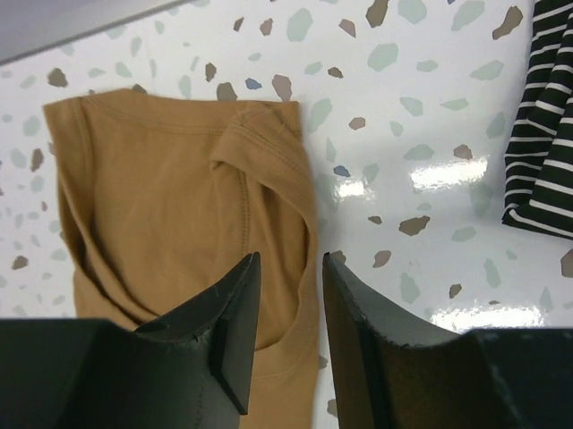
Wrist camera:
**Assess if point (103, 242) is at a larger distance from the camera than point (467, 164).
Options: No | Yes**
Yes

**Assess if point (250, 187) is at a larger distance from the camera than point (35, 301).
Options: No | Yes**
No

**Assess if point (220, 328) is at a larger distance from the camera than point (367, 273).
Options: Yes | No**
No

